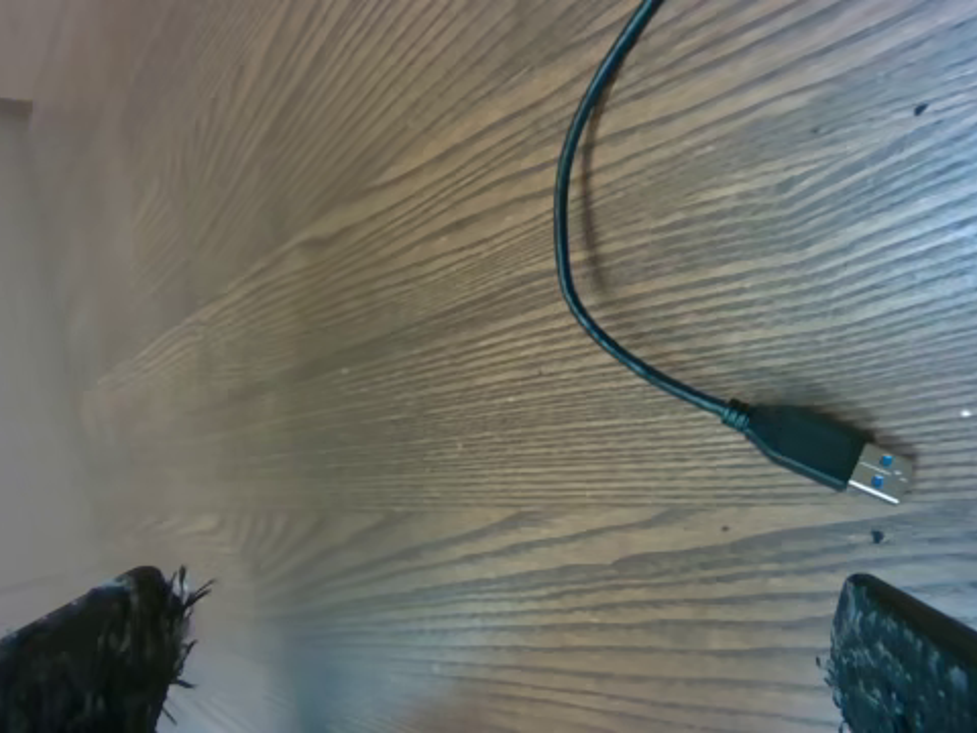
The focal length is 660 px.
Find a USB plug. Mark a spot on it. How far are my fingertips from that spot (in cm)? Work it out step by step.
Where the fingertips would meet: pixel (513, 605), depth ~ 9.5 cm
USB plug: pixel (817, 446), depth ~ 17.3 cm
Ahead = object depth - fingertip depth = 17.3 - 9.5 = 7.8 cm
Right of the fingertips ~ 8.0 cm
Down from the fingertips ~ -1.3 cm
Distance = sqrt(ahead**2 + right**2 + down**2) = sqrt(7.8**2 + 8.0**2 + (-1.3)**2) = 11.2 cm
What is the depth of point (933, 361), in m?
0.16
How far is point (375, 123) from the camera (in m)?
0.31
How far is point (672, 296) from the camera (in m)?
0.21
